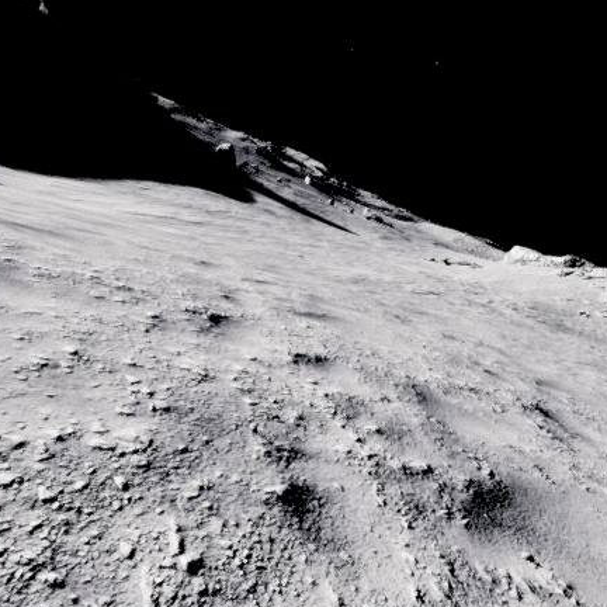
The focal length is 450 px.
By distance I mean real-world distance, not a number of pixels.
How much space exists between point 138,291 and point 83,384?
2.37 meters

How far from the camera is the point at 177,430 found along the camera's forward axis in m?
2.12

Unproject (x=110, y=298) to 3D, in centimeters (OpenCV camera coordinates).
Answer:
(-171, -4, 381)

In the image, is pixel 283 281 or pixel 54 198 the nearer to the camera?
pixel 283 281

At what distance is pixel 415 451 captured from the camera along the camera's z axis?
3.05 metres

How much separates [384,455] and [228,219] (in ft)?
97.0

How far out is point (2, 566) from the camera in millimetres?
1092

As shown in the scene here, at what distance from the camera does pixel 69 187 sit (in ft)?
85.0

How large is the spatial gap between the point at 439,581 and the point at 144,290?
3.74 metres

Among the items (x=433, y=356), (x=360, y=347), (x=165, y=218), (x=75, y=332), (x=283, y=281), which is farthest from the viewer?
(x=165, y=218)

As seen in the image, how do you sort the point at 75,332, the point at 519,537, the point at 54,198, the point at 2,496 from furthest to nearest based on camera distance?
the point at 54,198 → the point at 75,332 → the point at 519,537 → the point at 2,496

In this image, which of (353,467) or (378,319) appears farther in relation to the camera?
(378,319)

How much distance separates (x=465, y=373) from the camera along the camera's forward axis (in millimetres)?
6408

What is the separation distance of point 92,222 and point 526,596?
990 cm

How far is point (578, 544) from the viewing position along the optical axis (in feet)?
8.67

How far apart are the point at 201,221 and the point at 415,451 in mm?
24992

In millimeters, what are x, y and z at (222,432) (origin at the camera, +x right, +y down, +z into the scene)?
(-430, 678, 2292)

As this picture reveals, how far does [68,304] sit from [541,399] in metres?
6.06

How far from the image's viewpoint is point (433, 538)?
2119mm

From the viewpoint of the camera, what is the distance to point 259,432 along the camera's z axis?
246 centimetres

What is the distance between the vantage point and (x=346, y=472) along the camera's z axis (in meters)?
2.41

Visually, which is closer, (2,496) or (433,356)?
(2,496)

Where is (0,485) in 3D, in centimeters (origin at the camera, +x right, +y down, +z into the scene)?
(-100, 60, 134)
